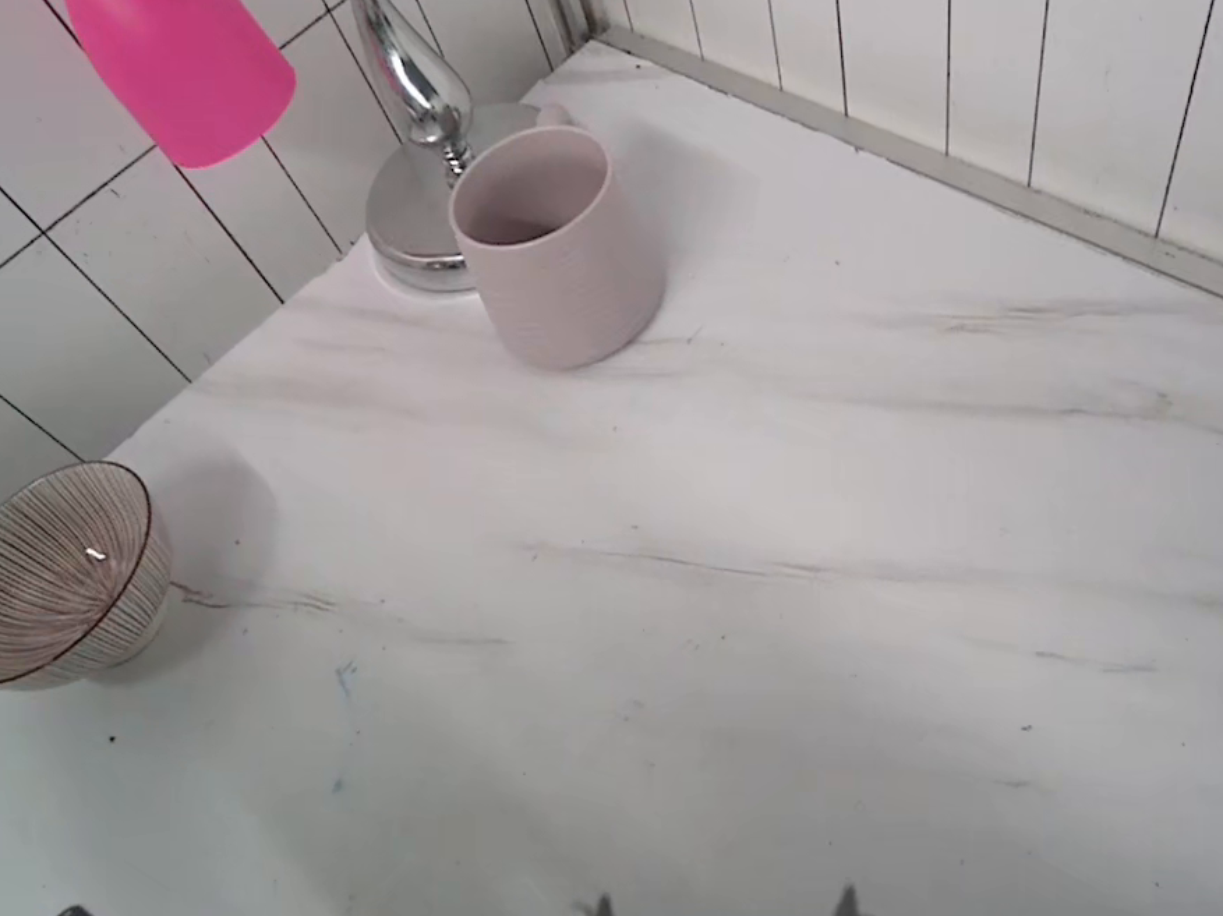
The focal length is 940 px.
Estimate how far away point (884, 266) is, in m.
0.526
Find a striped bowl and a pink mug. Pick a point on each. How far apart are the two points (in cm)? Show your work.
Striped bowl: pixel (48, 605), depth ≈ 49.2 cm
Pink mug: pixel (559, 246), depth ≈ 46.9 cm
Offset in the image plane ≈ 32.2 cm
Depth offset = 49.2 - 46.9 = 2.3 cm
Total distance = sqrt(offset in the image plane^2 + depth offset^2) = sqrt(32.2^2 + 2.3^2) = 32.3 cm
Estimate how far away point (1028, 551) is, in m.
0.418
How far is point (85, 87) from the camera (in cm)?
53.6
